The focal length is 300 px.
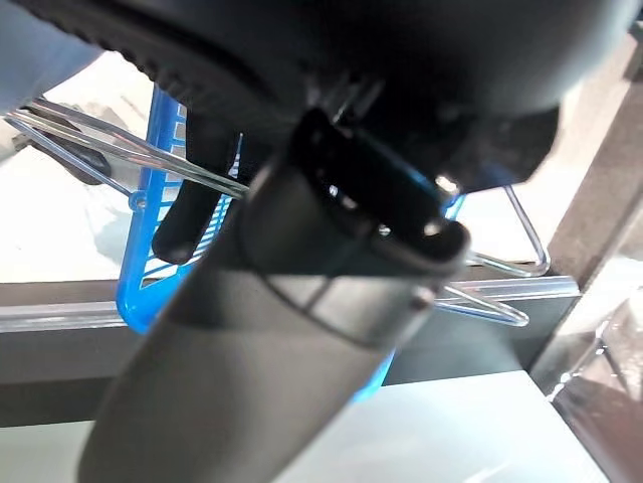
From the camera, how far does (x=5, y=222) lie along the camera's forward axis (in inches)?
19.74

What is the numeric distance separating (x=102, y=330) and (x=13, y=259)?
0.225 m

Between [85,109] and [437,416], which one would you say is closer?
[85,109]

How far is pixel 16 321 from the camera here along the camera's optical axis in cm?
50.1

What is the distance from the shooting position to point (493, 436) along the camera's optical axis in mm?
693

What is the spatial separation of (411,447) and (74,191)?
0.818 metres

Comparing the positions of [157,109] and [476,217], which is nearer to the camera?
[157,109]

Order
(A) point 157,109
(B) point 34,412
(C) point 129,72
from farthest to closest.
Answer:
(B) point 34,412 > (C) point 129,72 > (A) point 157,109

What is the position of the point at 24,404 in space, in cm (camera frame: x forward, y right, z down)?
(57.4, -58.8, 28.5)

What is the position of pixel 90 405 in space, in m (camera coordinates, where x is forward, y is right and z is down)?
(0.603, -0.472, 0.296)

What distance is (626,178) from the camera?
0.573m

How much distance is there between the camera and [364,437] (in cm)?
66.6

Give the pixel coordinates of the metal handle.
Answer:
(120,151)

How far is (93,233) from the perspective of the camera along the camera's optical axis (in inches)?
21.26

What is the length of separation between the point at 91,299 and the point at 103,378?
0.156 meters

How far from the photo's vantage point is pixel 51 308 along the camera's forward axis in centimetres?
52.6

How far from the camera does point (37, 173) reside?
47.1 cm

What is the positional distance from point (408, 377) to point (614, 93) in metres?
0.729
